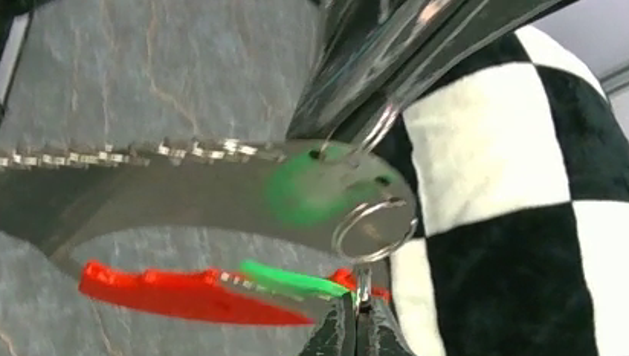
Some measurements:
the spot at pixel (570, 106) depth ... 656 millimeters
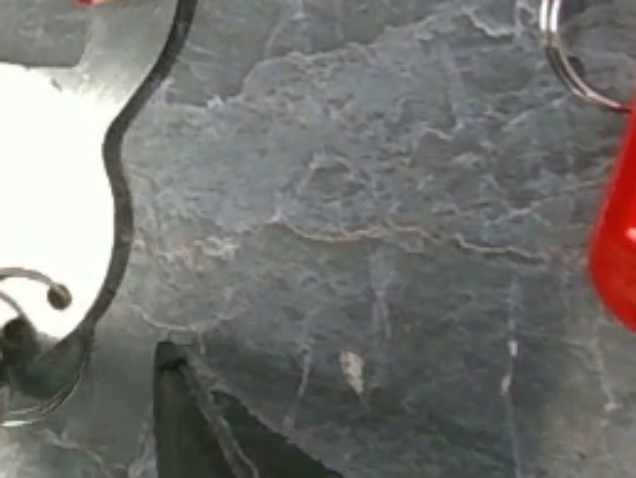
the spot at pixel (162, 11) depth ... 152 millimeters
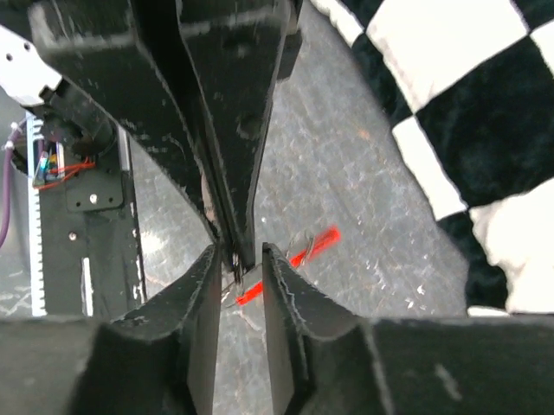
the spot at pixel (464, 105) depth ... 453 millimeters
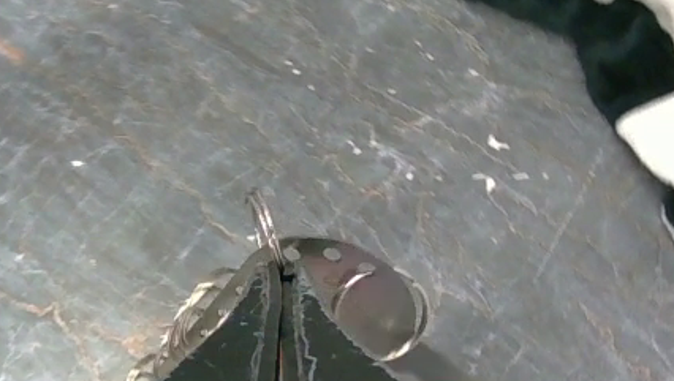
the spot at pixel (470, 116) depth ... 384 millimeters
